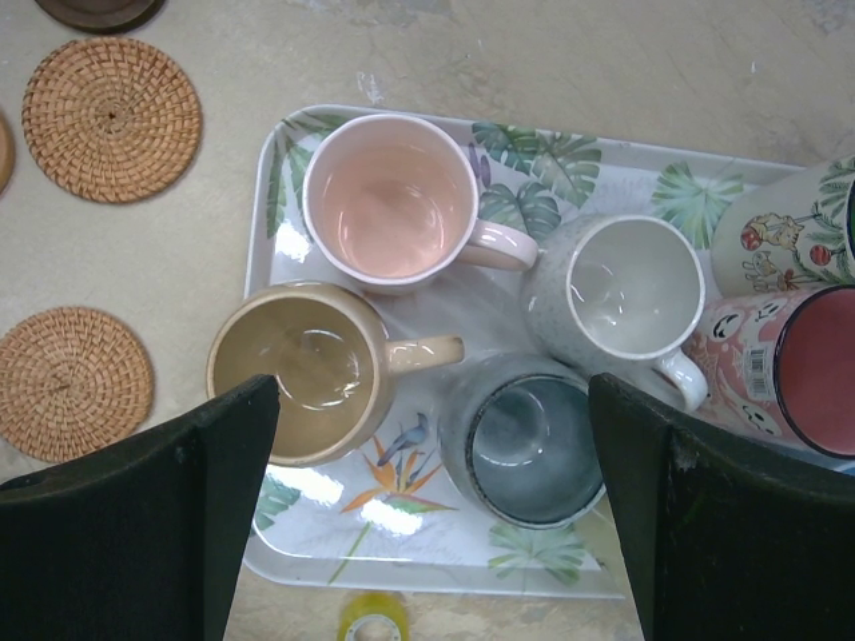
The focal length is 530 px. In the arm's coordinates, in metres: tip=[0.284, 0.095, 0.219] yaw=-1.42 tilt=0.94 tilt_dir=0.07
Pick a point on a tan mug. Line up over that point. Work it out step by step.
Tan mug: at (313, 334)
Going straight down, the gripper lands at: (409, 368)
Error right in the picture ≈ -0.057 m
Error up in the picture ≈ 0.020 m
Picture right, in the arm's axes = (cos(yaw), sin(yaw)) = (cos(-1.42), sin(-1.42)) = (0.150, -0.989)
Picture up, in the arm's axes = (-sin(yaw), cos(yaw)) = (0.989, 0.150)
Move = error right × picture right + error up × picture up = -0.057 × (0.150, -0.989) + 0.020 × (0.989, 0.150) = (0.011, 0.059) m
New position = tip + move = (0.284, 0.095) + (0.011, 0.059) = (0.295, 0.154) m
Length of the move = √(0.011² + 0.059²) = 0.060 m
Lined up to begin with (within 0.02 m)? 0.060 ≥ 0.02, so no
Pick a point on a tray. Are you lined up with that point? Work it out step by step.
Tray: at (345, 524)
Going straight down, the gripper lands at: (409, 368)
Error right in the picture ≈ -0.038 m
Error up in the picture ≈ -0.104 m
Picture right, in the arm's axes = (cos(yaw), sin(yaw)) = (cos(-1.42), sin(-1.42)) = (0.150, -0.989)
Picture up, in the arm's axes = (-sin(yaw), cos(yaw)) = (0.989, 0.150)
Move = error right × picture right + error up × picture up = -0.038 × (0.150, -0.989) + (-0.104) × (0.989, 0.150) = (-0.109, 0.022) m
New position = tip + move = (0.284, 0.095) + (-0.109, 0.022) = (0.175, 0.117) m
Length of the move = √((-0.109)² + 0.022²) = 0.111 m
Lined up (within 0.02 m)? 0.111 ≥ 0.02, so no
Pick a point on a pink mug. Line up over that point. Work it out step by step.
Pink mug: at (772, 354)
Going straight down, the gripper lands at: (409, 368)
Error right in the picture ≈ 0.173 m
Error up in the picture ≈ 0.006 m
Picture right, in the arm's axes = (cos(yaw), sin(yaw)) = (cos(-1.42), sin(-1.42)) = (0.150, -0.989)
Picture up, in the arm's axes = (-sin(yaw), cos(yaw)) = (0.989, 0.150)
Move = error right × picture right + error up × picture up = 0.173 × (0.150, -0.989) + 0.006 × (0.989, 0.150) = (0.032, -0.170) m
New position = tip + move = (0.284, 0.095) + (0.032, -0.170) = (0.316, -0.075) m
Length of the move = √(0.032² + (-0.170)²) = 0.173 m
Lined up to begin with (within 0.02 m)? 0.173 ≥ 0.02, so no
